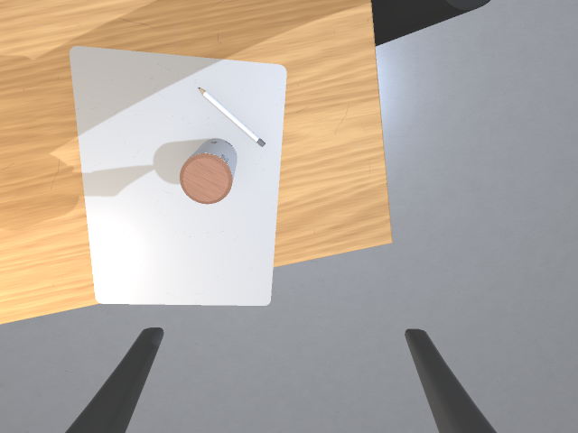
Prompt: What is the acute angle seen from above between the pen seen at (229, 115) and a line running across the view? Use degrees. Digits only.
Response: 42

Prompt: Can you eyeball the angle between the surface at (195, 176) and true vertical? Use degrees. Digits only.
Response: 90

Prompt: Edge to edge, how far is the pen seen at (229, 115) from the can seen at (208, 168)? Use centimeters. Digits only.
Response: 2.5

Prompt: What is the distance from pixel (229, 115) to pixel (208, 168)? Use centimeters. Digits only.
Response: 13.5

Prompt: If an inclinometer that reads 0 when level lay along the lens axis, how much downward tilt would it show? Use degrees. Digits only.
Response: 70

